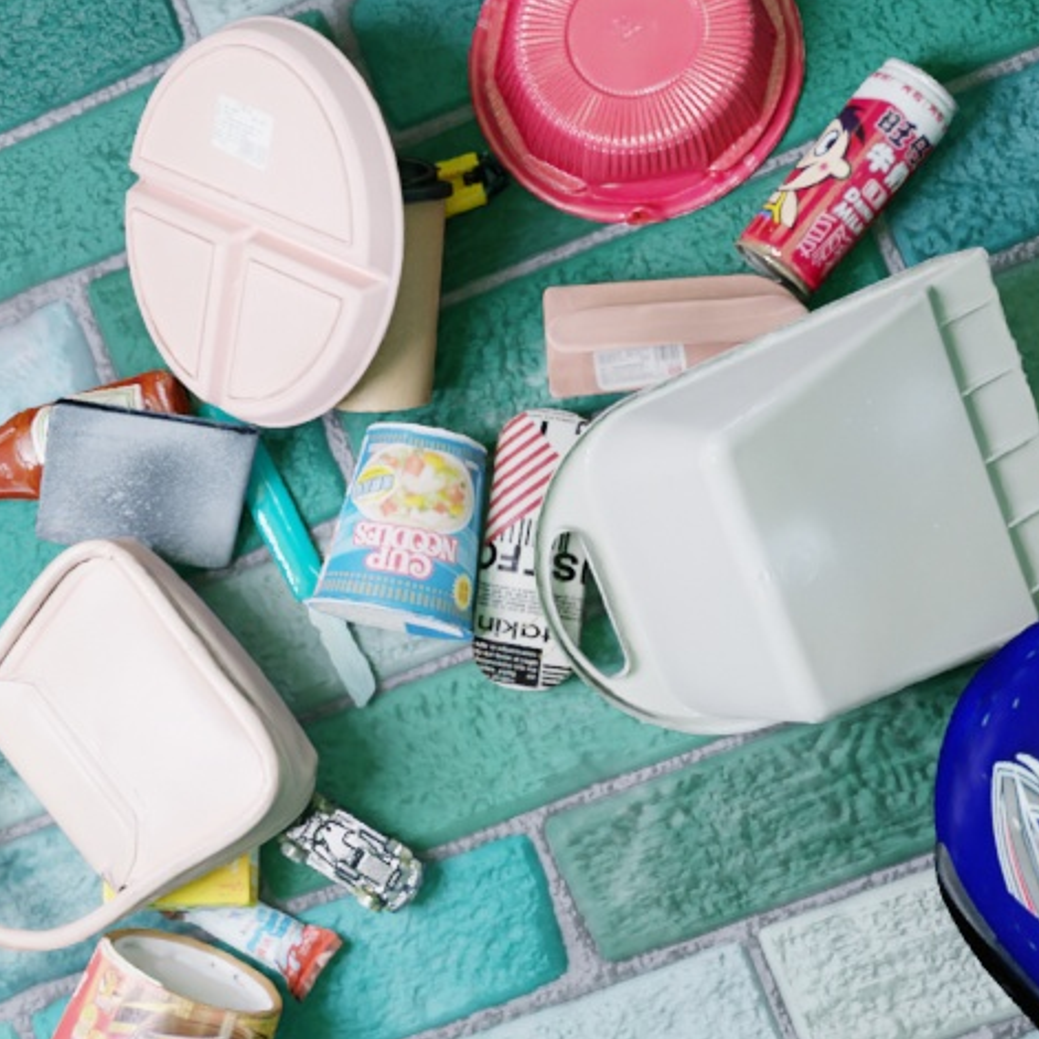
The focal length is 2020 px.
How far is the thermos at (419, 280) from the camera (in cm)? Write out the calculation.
Opposite edges: (433, 164), (370, 413)
True size across the line of sight ≈ 14.7 cm
Apparent size = √((433 - 370)² + (413 - 164)²) = 257 px
Distance = focal length · true size / apparent size = 2020 · 14.7 / 257 = 115.5 cm
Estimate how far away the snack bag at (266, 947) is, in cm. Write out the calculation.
Opposite edges: (168, 914), (302, 999)
True size across the line of sight ≈ 9.3 cm
Apparent size = √((302 - 168)² + (999 - 914)²) = 159 px
Distance = focal length · true size / apparent size = 2020 · 9.3 / 159 = 118.2 cm
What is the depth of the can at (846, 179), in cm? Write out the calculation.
Opposite edges: (932, 75), (765, 275)
True size across the line of sight ≈ 14.6 cm
Apparent size = √((932 - 765)² + (275 - 75)²) = 261 px
Distance = focal length · true size / apparent size = 2020 · 14.6 / 261 = 113.0 cm
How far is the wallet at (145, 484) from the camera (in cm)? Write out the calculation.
Opposite edges: (44, 464), (245, 499)
True size across the line of sight ≈ 11.9 cm
Apparent size = √((245 - 44)² + (499 - 464)²) = 204 px
Distance = focal length · true size / apparent size = 2020 · 11.9 / 204 = 117.8 cm
